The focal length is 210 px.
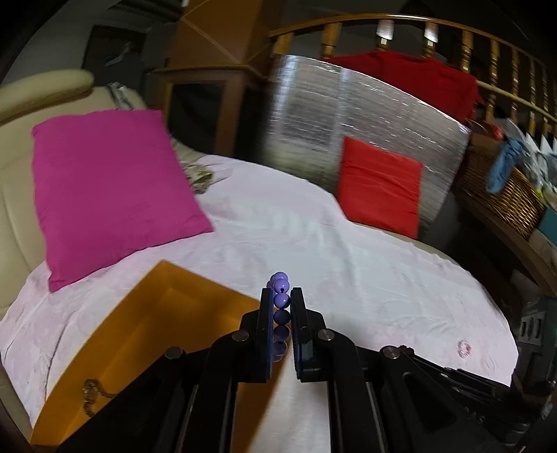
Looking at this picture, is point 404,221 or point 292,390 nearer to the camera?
point 292,390

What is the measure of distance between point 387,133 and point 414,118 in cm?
16.2

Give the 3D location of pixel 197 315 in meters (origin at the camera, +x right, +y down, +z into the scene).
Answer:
(-0.111, 0.105, 0.268)

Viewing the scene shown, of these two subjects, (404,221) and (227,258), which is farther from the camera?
(404,221)

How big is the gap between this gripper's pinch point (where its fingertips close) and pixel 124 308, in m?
0.205

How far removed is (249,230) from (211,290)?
26.8cm

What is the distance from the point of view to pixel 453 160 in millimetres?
742

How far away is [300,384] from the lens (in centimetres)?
21.9

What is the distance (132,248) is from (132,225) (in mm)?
43

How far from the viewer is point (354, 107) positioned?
30.59 inches

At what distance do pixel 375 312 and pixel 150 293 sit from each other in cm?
36.5

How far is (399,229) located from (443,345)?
0.571 metres

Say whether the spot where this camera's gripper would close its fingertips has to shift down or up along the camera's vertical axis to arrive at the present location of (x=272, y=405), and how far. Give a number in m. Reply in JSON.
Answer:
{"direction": "down", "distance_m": 0.156}

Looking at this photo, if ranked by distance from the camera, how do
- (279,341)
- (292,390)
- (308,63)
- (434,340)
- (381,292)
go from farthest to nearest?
(308,63)
(381,292)
(434,340)
(292,390)
(279,341)

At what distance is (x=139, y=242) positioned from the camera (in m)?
0.336

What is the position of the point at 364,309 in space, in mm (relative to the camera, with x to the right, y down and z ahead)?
(153, 123, 344)

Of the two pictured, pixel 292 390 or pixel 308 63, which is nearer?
pixel 292 390

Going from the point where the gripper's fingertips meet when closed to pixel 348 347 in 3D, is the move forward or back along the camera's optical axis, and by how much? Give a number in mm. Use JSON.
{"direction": "back", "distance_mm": 65}

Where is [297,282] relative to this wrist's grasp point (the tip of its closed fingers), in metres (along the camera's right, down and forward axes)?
(0.036, 0.041, 0.248)

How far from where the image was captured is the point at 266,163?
3.303ft

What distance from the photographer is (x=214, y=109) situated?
2.354 ft

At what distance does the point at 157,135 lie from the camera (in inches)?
15.80

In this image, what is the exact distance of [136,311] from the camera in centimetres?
22.4

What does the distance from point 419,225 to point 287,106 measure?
904 mm

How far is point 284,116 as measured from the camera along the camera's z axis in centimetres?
86.9

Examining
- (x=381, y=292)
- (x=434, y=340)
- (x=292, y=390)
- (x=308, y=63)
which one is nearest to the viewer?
(x=292, y=390)

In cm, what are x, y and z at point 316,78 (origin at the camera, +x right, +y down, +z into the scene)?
(17.3, -71.5, 74.3)
